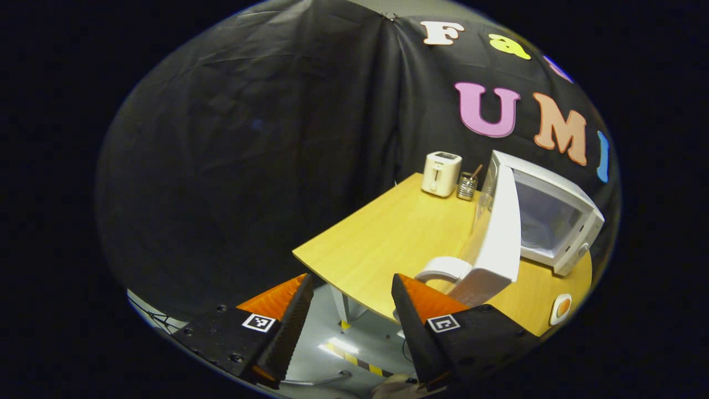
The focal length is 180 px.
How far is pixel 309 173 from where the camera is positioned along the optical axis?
0.595m

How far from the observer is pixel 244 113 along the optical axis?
0.364 m

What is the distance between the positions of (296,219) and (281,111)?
1.401ft

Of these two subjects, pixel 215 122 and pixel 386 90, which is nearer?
pixel 215 122

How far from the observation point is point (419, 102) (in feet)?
2.378

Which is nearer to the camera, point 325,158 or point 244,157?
point 244,157

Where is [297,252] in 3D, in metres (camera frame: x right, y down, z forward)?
(-0.134, 0.133, 0.384)

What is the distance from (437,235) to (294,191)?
47.6 centimetres

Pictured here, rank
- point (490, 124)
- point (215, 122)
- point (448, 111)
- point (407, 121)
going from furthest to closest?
point (407, 121), point (448, 111), point (490, 124), point (215, 122)

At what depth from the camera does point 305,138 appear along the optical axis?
53.2 centimetres

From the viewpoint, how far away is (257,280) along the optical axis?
58.5cm

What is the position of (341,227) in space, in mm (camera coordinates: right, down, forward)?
(-35, 75, 468)

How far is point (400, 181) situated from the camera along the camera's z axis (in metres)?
0.995

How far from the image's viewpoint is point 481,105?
0.532 metres

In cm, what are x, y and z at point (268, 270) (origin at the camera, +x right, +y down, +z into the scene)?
(-34.9, 30.9, 60.9)

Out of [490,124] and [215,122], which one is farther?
[490,124]

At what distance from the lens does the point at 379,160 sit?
883 millimetres

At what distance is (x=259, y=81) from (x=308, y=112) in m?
0.214

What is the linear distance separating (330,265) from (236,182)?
14.70 inches

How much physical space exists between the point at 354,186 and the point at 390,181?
0.292m

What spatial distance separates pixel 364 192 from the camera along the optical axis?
3.036 feet

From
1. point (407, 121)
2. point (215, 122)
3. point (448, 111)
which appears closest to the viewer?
point (215, 122)

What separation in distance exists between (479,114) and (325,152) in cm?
73.2
